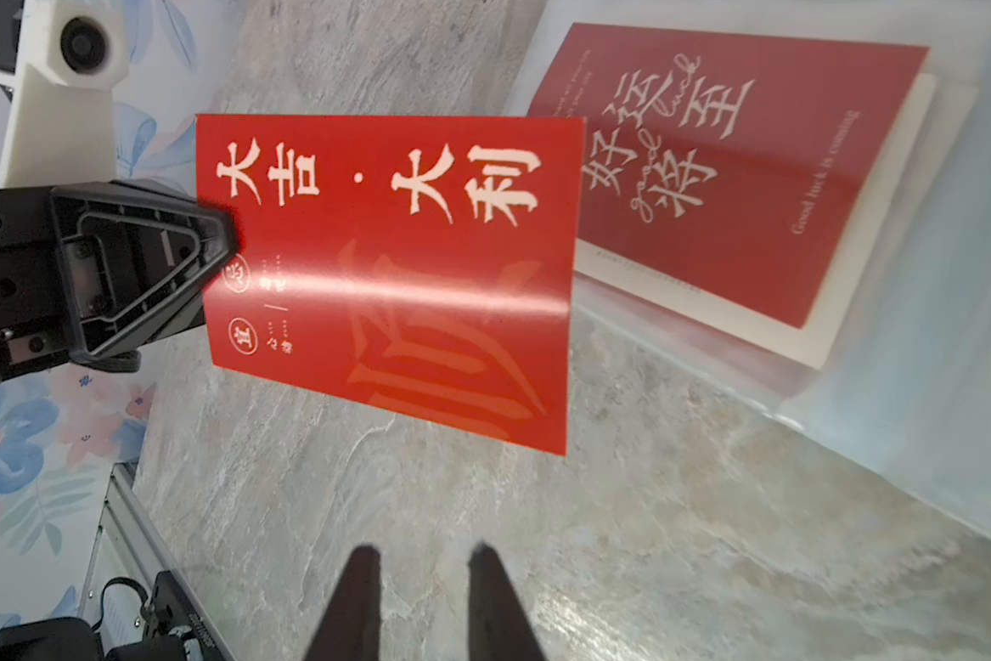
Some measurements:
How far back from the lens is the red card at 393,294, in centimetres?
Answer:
Roughly 18 cm
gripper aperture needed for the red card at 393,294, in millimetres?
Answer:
Roughly 89 mm
